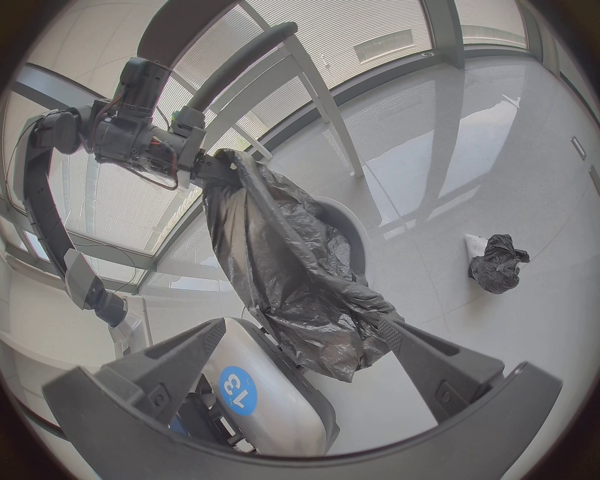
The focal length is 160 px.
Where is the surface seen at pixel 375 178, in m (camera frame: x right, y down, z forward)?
(0.239, -0.194, 0.459)

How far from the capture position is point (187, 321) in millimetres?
827

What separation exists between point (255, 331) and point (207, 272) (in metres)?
0.643

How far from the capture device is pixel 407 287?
1.126 feet

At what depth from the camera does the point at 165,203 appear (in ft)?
3.176

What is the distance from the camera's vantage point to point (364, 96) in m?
0.561

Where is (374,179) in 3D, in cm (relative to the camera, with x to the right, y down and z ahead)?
(23.3, -18.9, 46.0)

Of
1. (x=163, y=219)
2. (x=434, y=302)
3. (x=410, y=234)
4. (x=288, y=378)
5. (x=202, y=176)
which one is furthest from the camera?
(x=163, y=219)

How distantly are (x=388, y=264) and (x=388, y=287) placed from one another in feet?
0.188

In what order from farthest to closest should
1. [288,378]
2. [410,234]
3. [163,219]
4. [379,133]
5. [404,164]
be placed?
[163,219] > [379,133] > [404,164] > [410,234] > [288,378]

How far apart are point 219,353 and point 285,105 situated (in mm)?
966

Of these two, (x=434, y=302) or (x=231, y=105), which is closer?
(x=231, y=105)

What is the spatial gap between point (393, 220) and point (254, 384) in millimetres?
486

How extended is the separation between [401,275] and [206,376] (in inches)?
20.27

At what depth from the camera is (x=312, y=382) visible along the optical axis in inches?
15.10

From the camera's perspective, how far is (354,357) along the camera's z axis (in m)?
0.152

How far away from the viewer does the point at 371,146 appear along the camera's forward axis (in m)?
0.491

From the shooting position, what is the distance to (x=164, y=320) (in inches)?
41.39

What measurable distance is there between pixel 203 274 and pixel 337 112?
952 millimetres

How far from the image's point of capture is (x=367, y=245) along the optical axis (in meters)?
0.193

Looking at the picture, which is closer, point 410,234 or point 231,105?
point 231,105

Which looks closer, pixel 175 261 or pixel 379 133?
pixel 379 133

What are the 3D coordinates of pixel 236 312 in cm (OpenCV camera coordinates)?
(-26.3, 30.2, 61.6)
